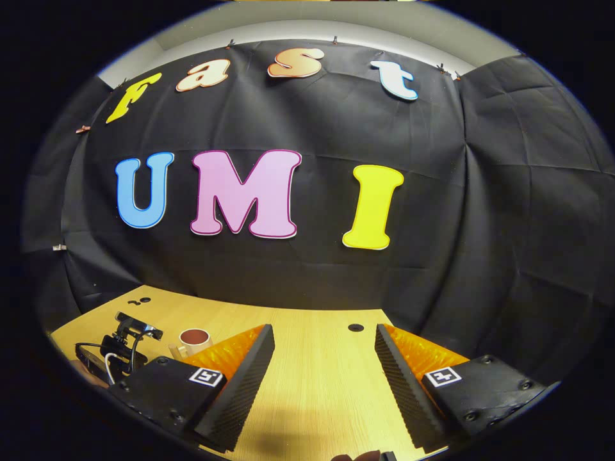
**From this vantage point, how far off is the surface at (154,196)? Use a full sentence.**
From the viewpoint of this photo, the surface at (154,196) is 573 mm away.

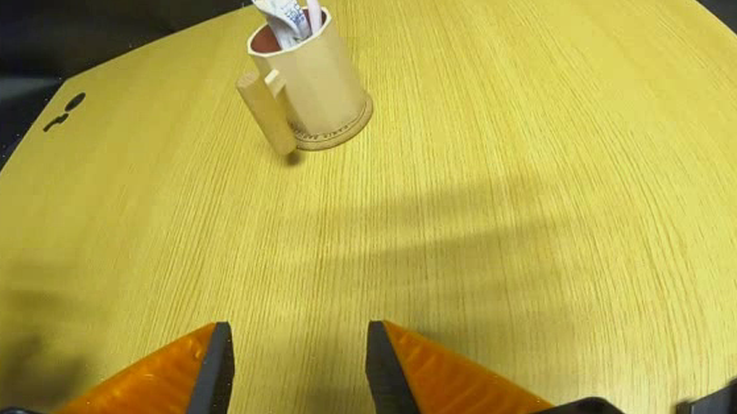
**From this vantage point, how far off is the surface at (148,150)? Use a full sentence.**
From the viewpoint of this photo, the surface at (148,150) is 460 mm away.

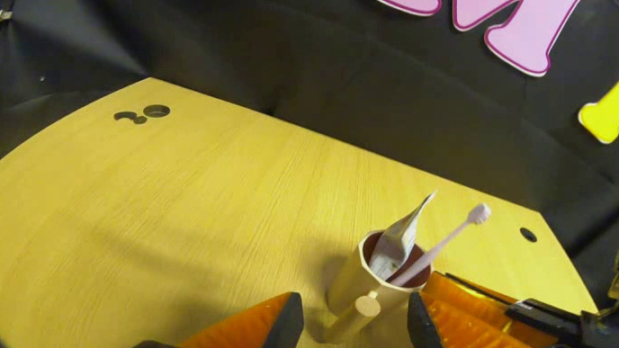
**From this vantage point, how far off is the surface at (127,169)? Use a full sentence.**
From the viewpoint of this photo, the surface at (127,169) is 356 mm away.

